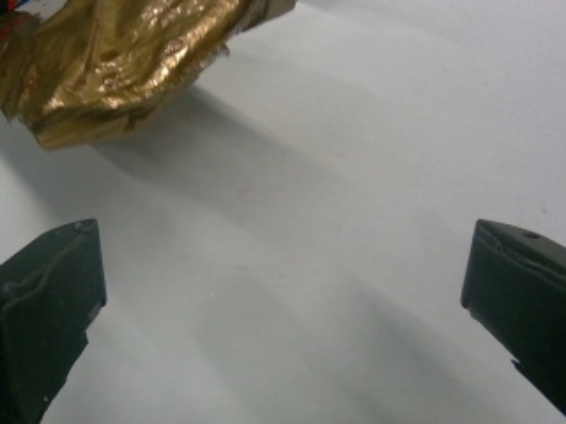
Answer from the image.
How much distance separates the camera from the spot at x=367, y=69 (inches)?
roughly 7.3 inches

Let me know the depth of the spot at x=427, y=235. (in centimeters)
roughly 14.3 centimeters

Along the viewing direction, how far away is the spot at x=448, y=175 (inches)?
roughly 6.1 inches

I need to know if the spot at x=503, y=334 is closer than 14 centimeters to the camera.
yes

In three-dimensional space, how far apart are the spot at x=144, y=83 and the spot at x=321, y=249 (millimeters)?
roughly 80 millimeters

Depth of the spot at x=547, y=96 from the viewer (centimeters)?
roughly 17.8 centimeters

